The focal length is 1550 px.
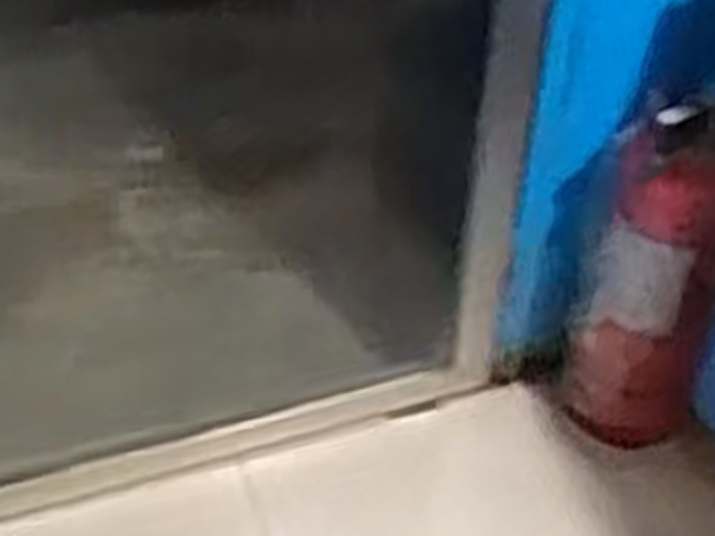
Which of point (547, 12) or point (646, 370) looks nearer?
point (547, 12)

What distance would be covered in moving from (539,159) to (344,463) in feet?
1.465

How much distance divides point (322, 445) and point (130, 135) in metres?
0.640

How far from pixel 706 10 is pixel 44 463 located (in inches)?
33.89

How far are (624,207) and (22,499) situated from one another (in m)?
0.706

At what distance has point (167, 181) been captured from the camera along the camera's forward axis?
2229mm

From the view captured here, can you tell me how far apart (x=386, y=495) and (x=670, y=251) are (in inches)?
19.68

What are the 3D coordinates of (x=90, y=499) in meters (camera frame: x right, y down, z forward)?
(-0.291, 0.252, 1.700)

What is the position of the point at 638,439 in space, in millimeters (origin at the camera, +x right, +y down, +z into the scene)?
(338, 207, 1869)

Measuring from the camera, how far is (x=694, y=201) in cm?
162.0

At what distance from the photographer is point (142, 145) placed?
2.251m

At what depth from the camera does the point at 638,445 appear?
6.128ft

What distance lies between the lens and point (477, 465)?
197.2cm

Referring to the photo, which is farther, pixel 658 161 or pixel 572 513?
pixel 572 513

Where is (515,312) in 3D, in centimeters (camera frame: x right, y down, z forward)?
(19.0, 5.4, 186.9)

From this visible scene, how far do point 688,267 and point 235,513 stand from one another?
589 millimetres

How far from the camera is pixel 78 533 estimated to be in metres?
1.704

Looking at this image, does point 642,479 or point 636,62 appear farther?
point 642,479

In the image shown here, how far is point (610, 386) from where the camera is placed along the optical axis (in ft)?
5.963

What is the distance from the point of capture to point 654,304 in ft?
5.718

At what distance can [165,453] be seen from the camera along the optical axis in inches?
68.68
